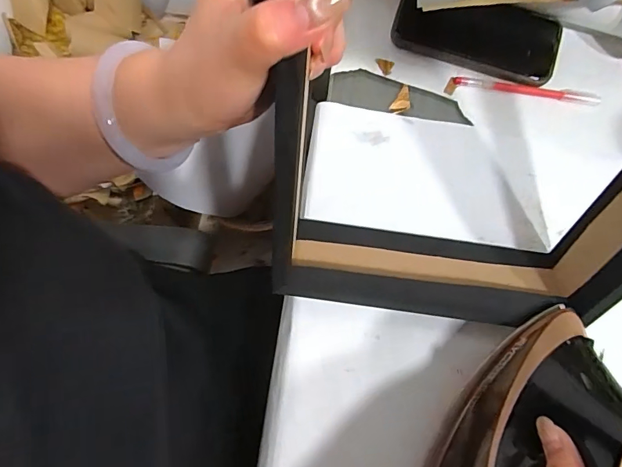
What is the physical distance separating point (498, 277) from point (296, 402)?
0.662 feet

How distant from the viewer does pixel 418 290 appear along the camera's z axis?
342mm

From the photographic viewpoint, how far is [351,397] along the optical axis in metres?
0.37

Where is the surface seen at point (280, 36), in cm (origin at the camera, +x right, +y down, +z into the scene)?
(-1.2, -7.7, 17.0)

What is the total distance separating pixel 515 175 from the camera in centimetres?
41.5

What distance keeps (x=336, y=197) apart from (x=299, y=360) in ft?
0.49

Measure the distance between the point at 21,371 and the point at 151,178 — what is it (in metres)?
0.56

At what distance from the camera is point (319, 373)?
0.37 m

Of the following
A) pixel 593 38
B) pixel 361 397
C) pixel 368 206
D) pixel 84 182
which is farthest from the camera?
pixel 593 38

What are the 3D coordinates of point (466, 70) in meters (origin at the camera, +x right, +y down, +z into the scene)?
(0.155, -0.163, 0.432)

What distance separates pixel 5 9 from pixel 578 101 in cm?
82.8

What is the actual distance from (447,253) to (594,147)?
19.3cm

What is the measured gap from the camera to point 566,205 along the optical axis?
416 mm

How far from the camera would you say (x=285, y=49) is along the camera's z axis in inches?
6.94

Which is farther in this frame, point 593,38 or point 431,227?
point 593,38

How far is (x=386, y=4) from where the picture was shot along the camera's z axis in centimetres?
43.8

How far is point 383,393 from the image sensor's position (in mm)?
368

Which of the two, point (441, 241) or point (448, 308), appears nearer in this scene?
point (448, 308)

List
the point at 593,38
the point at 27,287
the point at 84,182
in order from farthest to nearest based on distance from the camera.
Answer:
the point at 593,38
the point at 84,182
the point at 27,287

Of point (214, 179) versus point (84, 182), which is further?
point (214, 179)

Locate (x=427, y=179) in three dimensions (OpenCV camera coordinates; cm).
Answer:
(11.1, -5.1, 41.3)

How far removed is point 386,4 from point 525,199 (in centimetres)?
23.8

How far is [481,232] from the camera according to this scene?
1.310ft
